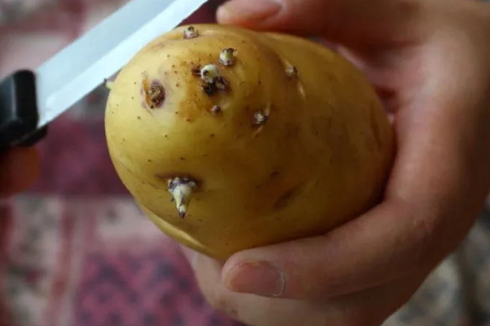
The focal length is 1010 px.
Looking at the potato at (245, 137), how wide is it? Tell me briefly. I'd say 0.072 m.
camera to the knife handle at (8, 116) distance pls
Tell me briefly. It's roughly 0.302 m from the lens.
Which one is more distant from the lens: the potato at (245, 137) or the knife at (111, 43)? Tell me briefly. The knife is the more distant one.
